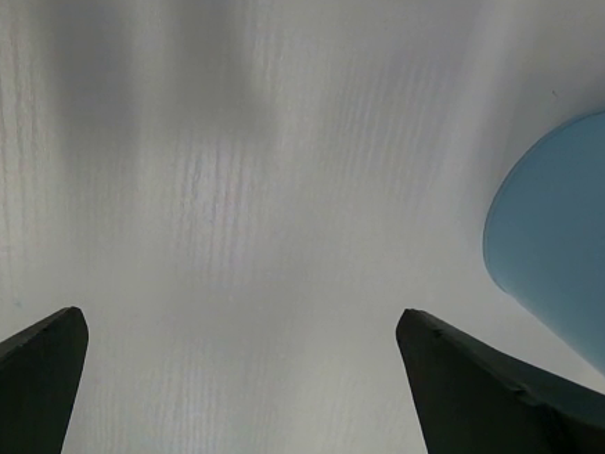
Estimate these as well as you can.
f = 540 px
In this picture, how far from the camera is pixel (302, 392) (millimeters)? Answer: 281
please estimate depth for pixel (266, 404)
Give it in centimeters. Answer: 27.7
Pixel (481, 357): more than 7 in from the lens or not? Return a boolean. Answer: False
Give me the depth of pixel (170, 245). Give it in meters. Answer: 0.220
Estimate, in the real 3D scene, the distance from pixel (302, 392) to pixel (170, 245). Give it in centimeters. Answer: 11.4
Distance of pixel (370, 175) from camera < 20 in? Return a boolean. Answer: True
